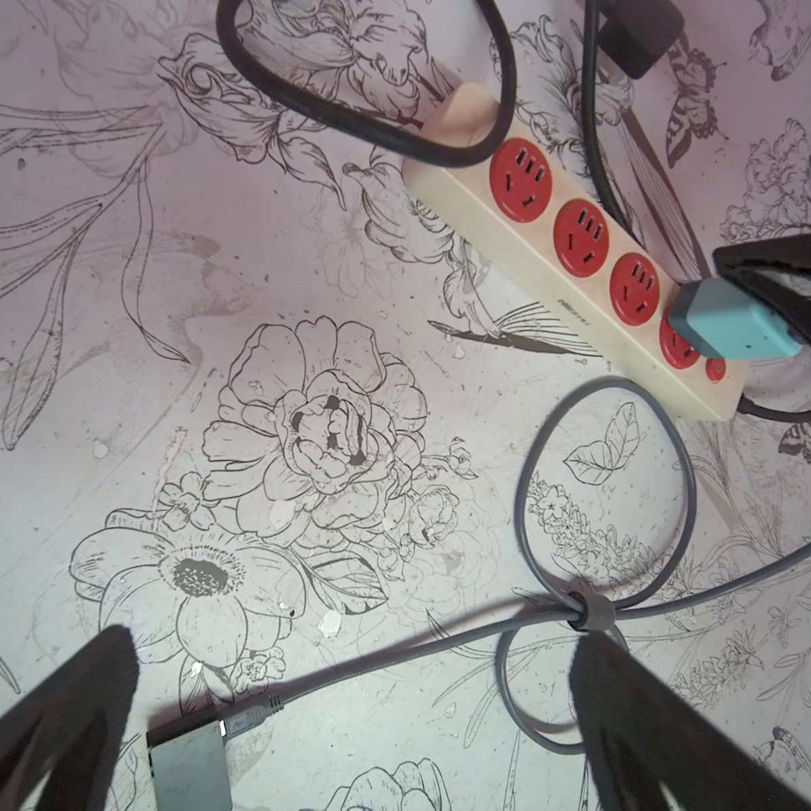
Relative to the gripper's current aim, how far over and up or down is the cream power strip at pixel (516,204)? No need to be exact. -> Pointing the fingers straight at the cream power strip at pixel (516,204) calls for a shift of 8 cm to the right and 7 cm up.
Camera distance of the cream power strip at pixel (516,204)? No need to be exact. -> The picture puts the cream power strip at pixel (516,204) at a depth of 22 cm.
